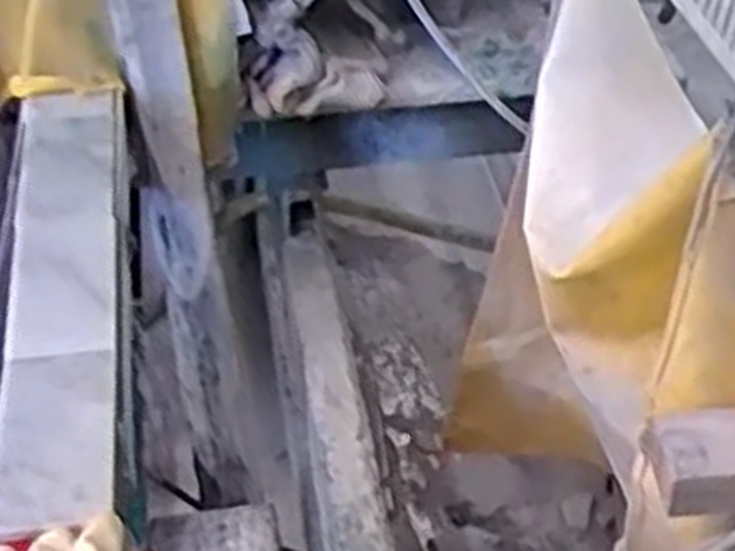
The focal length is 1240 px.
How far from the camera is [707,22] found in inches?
18.58

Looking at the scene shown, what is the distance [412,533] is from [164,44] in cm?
75.0

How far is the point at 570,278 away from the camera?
99.0 cm

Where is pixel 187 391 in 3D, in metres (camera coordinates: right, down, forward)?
(-0.156, 0.101, 1.092)

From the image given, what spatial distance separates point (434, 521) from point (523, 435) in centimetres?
27.3

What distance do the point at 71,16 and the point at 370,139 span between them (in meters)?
0.343

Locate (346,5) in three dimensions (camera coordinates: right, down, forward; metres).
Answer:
(-0.018, -0.231, 1.067)

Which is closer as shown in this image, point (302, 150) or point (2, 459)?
point (2, 459)

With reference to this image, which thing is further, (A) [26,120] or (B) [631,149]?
(B) [631,149]

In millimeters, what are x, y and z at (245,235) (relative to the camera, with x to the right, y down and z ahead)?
(-156, -52, 1600)

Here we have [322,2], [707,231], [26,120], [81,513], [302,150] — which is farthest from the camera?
[302,150]

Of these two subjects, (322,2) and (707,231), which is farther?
(322,2)

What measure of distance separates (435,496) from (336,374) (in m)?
0.506

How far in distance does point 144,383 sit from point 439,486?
703 millimetres

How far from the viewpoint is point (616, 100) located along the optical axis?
3.458ft

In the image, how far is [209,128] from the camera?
1.055 meters

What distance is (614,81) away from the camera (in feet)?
3.458

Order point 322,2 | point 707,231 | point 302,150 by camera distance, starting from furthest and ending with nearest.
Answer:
point 302,150 > point 322,2 > point 707,231

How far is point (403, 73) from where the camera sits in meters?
1.117

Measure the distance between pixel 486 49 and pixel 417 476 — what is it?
0.640 meters

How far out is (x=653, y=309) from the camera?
0.983 metres

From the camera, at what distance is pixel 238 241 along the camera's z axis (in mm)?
1600

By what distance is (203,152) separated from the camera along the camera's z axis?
3.493 feet
